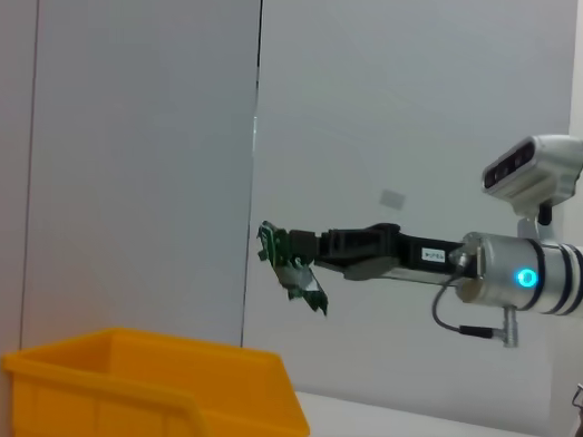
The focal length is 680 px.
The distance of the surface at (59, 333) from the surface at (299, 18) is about 536 millimeters.
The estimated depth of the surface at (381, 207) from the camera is 889 millimeters.
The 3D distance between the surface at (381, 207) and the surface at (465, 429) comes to 287 millimeters.
